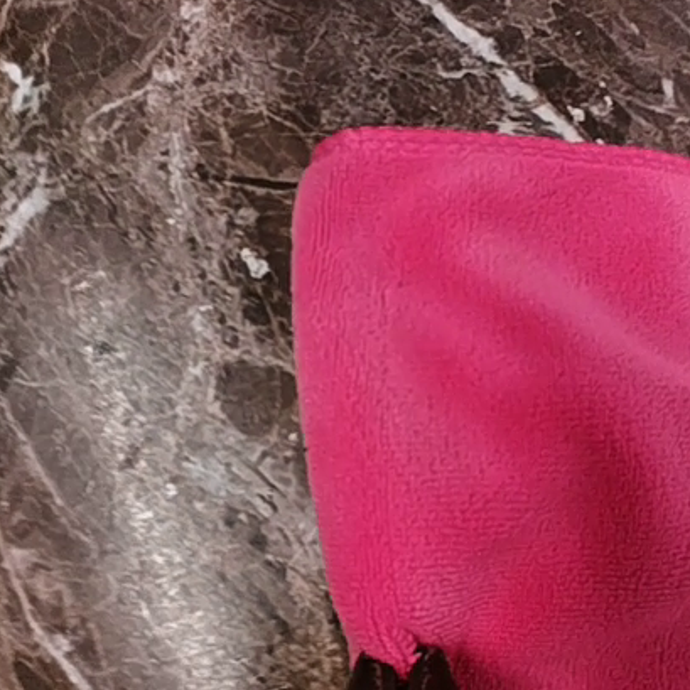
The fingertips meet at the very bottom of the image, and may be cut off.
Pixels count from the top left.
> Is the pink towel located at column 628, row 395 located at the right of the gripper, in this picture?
Yep.
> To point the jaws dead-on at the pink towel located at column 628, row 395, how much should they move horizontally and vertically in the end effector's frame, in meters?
Right 0.041 m, up 0.042 m.
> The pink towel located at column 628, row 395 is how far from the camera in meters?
0.099 m.
